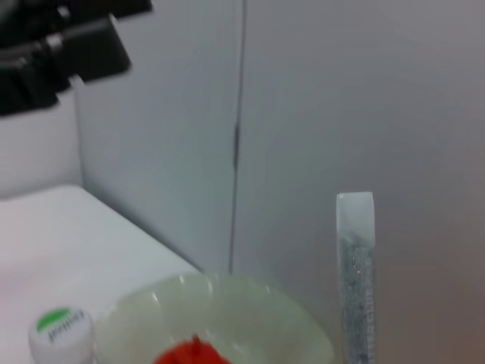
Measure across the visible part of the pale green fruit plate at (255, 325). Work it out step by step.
True size: about 20.1 cm
Opposite edges: (100, 319), (312, 319)
Apparent size = 312 - 100 = 212 px
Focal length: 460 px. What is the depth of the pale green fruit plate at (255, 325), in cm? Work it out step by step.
Depth = focal length * true size / apparent size = 460 * 20.1 / 212 = 43.6 cm
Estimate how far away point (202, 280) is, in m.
0.495
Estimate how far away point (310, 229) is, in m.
0.445
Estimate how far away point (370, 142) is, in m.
0.374
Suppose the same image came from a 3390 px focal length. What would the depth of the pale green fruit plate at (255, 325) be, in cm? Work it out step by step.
Depth = focal length * true size / apparent size = 3390 * 20.1 / 212 = 321.4 cm
